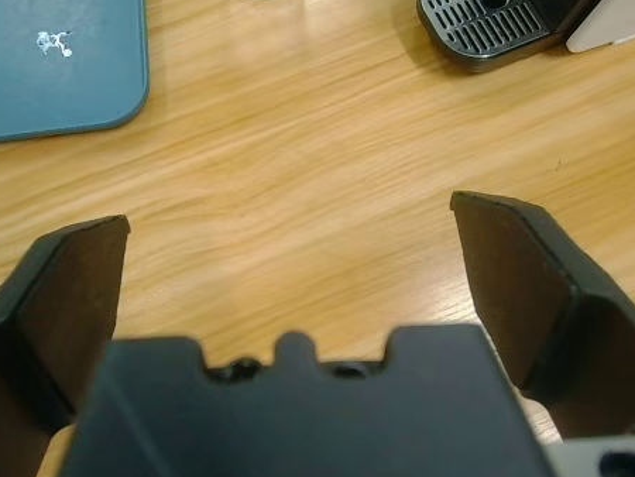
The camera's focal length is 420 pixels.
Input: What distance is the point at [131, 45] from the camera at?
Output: 32.3cm
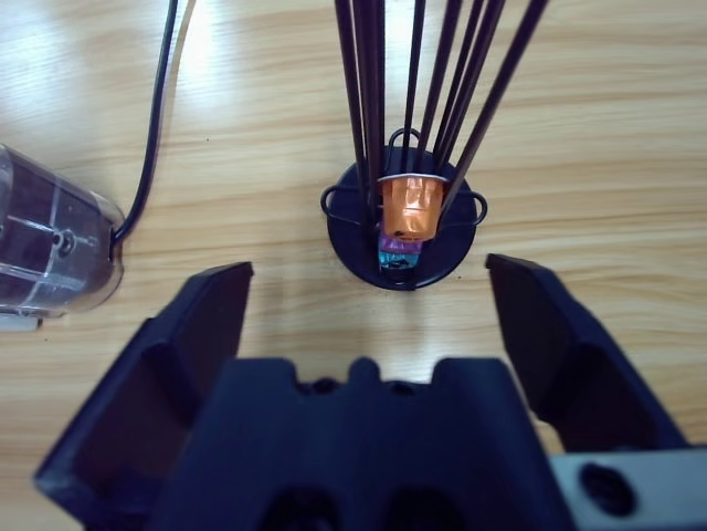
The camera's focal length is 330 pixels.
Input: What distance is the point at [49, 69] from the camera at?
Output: 29.1cm
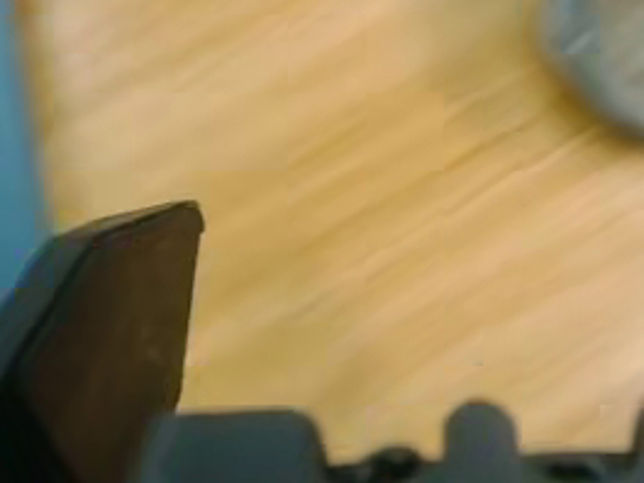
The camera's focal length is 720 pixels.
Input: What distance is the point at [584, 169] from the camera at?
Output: 27.7cm
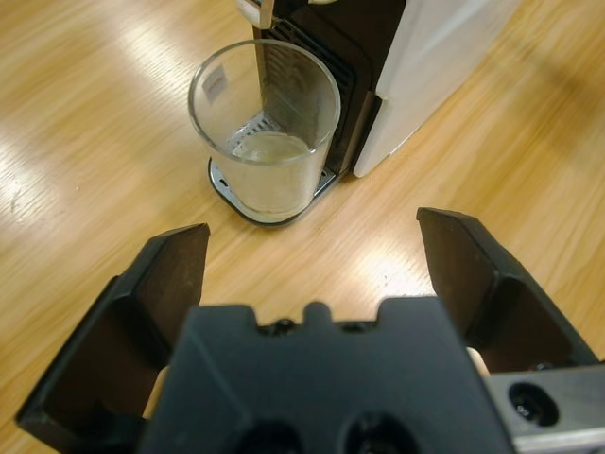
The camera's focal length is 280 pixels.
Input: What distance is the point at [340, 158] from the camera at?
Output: 20.1cm
